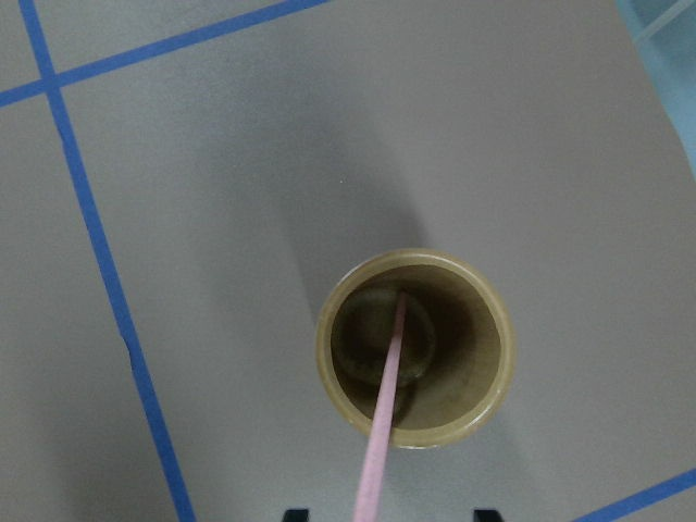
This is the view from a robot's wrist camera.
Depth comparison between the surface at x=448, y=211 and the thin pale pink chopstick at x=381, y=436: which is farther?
The surface at x=448, y=211.
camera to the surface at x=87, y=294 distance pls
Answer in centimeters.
It's roughly 33.4 centimeters from the lens.
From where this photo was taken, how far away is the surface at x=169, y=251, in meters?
Estimated at 0.340 meters.
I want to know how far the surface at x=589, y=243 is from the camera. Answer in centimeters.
Roughly 35.3 centimeters.
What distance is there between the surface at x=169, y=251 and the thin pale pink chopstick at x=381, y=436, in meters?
~0.216 meters
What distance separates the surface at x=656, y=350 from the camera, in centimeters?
34.5 centimeters.
